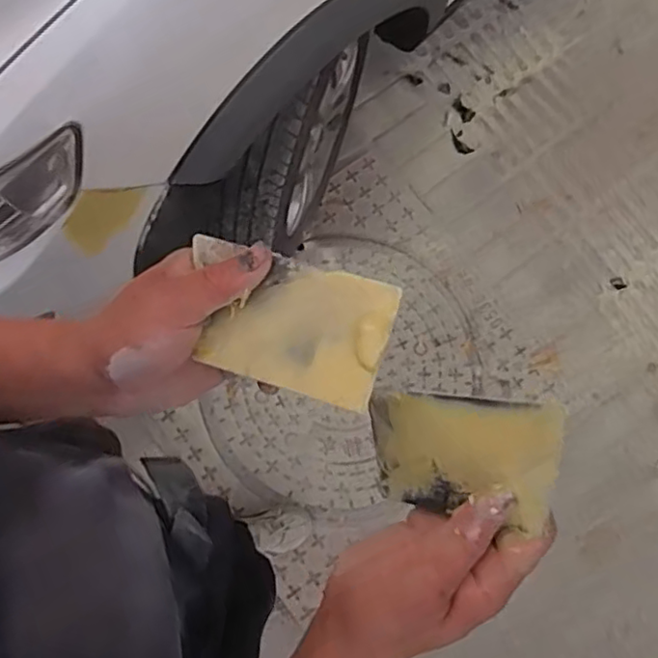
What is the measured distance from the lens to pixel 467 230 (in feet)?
5.30

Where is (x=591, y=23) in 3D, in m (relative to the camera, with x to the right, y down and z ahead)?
(0.722, -0.839, 1.736)

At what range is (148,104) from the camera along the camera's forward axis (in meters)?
0.82

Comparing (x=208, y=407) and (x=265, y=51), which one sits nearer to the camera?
(x=265, y=51)

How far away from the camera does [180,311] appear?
0.36 metres

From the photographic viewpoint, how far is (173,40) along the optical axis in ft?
2.58

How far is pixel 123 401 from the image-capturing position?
390 mm

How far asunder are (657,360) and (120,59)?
4.596 ft

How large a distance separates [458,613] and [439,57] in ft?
5.35

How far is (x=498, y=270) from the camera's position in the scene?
1594 millimetres

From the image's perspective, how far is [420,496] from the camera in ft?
1.28

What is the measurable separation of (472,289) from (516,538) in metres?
1.28

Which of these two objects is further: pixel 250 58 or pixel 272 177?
pixel 272 177

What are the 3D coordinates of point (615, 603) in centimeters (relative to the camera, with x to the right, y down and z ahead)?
(64.5, 61.9, 142.5)

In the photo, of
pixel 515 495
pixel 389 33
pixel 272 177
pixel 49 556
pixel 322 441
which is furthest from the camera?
pixel 322 441

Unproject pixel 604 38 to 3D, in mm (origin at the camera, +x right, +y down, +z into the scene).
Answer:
(754, -797, 1731)

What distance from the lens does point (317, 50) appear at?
2.996 ft

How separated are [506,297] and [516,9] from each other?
0.81 meters

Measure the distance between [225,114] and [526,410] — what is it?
0.71 metres

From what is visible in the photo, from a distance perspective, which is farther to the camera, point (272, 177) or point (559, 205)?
point (559, 205)

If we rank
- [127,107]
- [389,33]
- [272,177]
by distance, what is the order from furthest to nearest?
[389,33], [272,177], [127,107]

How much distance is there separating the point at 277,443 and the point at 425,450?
1136 millimetres

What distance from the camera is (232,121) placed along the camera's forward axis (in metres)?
0.91
